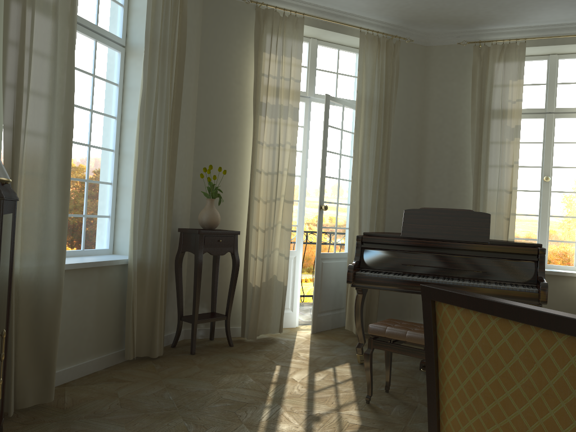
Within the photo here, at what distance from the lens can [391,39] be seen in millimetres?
5733

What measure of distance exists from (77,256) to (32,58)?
1.64 m

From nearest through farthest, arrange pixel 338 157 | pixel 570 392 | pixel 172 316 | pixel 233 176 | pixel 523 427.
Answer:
pixel 570 392
pixel 523 427
pixel 172 316
pixel 233 176
pixel 338 157

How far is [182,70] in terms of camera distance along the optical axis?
4.41 meters

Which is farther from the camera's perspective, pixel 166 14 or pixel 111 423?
pixel 166 14

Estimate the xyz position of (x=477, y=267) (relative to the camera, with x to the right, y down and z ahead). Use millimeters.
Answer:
(1541, 418, 4049)

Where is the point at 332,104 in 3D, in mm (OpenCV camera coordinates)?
(514, -1276, 5728)

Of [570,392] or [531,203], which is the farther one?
[531,203]

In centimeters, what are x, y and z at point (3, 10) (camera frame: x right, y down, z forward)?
(-170, -123, 298)

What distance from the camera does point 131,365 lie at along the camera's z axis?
13.3 ft

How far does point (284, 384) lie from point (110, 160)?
240cm

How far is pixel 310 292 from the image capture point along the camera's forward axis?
1336 cm

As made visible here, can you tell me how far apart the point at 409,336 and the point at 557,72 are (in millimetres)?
4290

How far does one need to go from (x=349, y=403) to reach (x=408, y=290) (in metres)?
1.05

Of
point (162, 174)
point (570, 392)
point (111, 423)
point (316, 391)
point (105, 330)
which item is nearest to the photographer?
point (570, 392)

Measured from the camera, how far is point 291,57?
5233mm

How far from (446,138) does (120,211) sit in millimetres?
3871

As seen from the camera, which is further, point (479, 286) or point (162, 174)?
point (162, 174)

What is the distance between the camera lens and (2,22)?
117 inches

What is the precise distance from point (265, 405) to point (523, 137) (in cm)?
458

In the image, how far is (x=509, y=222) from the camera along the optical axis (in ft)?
18.1

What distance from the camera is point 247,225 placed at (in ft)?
16.8

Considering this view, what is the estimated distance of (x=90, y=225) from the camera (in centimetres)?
418
